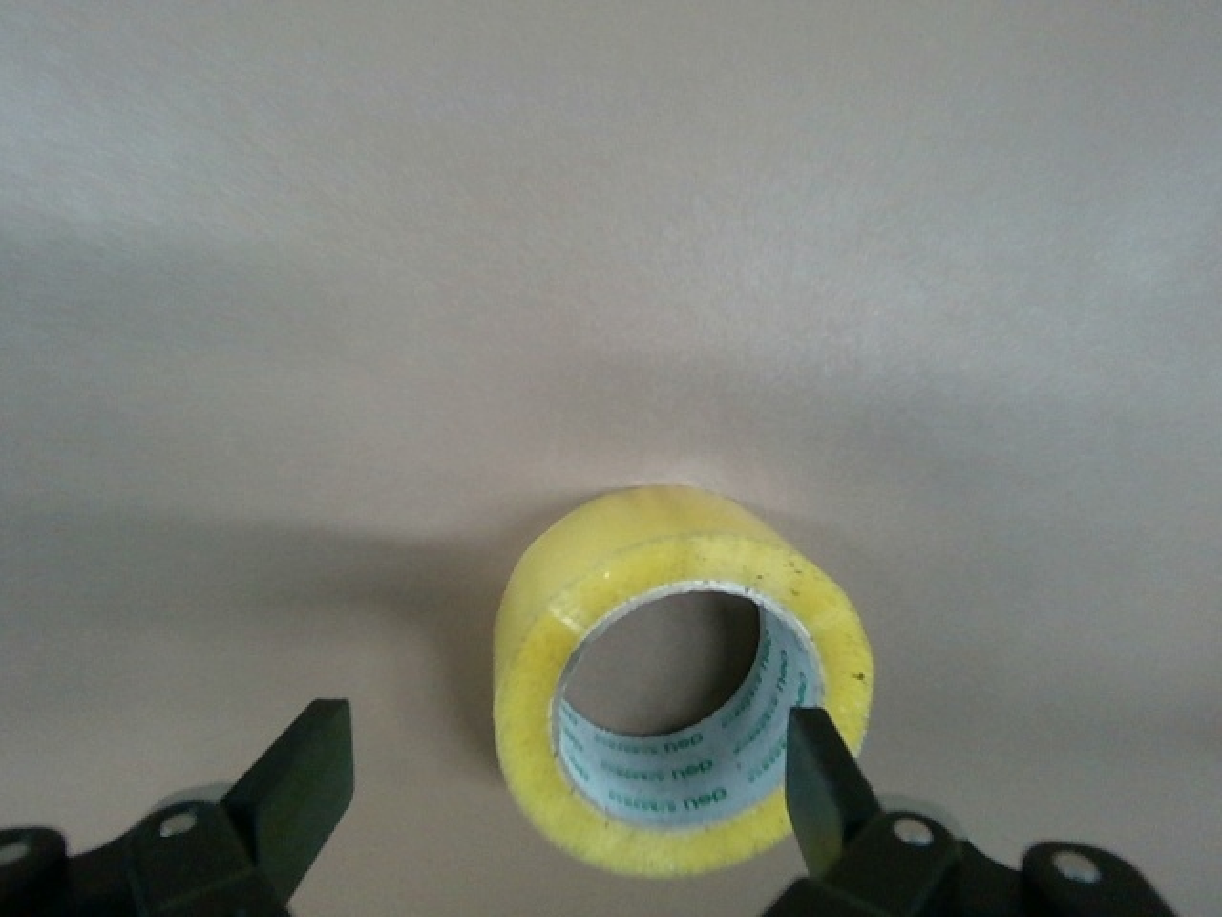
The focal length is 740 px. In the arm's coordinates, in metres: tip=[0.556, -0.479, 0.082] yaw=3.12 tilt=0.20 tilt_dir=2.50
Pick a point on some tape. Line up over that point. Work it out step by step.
Tape: at (690, 801)
Where the gripper would land: (557, 680)
Error right in the picture ≈ 0.041 m
Error up in the picture ≈ -0.055 m
Picture right, in the arm's axes = (cos(yaw), sin(yaw)) = (cos(3.12), sin(3.12)) = (-1.000, 0.022)
Picture up, in the arm's axes = (-sin(yaw), cos(yaw)) = (-0.022, -1.000)
Move = error right × picture right + error up × picture up = 0.041 × (-1.000, 0.022) + (-0.055) × (-0.022, -1.000) = (-0.040, 0.056) m
New position = tip + move = (0.556, -0.479) + (-0.040, 0.056) = (0.516, -0.423) m
Distance to move = √((-0.040)² + 0.056²) = 0.069 m
Lined up to begin with (within 0.02 m)? 0.069 ≥ 0.02, so no
